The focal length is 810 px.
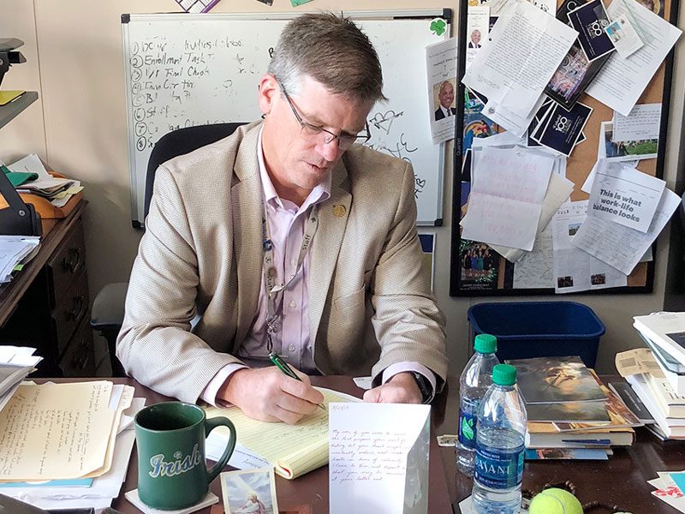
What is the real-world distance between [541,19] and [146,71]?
4.07ft

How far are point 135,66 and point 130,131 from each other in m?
0.20

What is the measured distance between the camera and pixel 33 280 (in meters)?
1.98

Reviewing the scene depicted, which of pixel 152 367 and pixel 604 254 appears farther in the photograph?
pixel 604 254

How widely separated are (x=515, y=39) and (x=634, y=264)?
876 mm

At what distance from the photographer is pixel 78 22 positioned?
247 cm

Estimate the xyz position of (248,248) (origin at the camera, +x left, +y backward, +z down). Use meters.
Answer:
(0.18, -1.58, -0.02)

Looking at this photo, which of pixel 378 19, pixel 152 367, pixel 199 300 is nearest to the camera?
pixel 152 367

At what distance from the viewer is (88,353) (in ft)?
8.53

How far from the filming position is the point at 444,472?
3.71 feet

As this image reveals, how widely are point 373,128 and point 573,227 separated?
767mm

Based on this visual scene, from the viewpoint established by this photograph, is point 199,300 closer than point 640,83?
Yes

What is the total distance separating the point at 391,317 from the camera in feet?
5.19

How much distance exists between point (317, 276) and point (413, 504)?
72cm

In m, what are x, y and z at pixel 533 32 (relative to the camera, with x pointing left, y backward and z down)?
(-0.60, -2.55, -0.71)

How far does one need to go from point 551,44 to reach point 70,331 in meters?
1.71

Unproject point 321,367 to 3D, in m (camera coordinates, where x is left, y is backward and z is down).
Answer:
(0.04, -1.67, 0.23)

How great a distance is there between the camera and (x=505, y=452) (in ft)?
3.31

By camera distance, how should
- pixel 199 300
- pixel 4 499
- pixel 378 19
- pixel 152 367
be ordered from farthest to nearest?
pixel 378 19 → pixel 199 300 → pixel 152 367 → pixel 4 499

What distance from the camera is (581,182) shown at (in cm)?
271

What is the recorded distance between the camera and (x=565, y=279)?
110 inches

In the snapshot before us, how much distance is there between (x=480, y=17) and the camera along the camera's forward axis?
2.53 metres
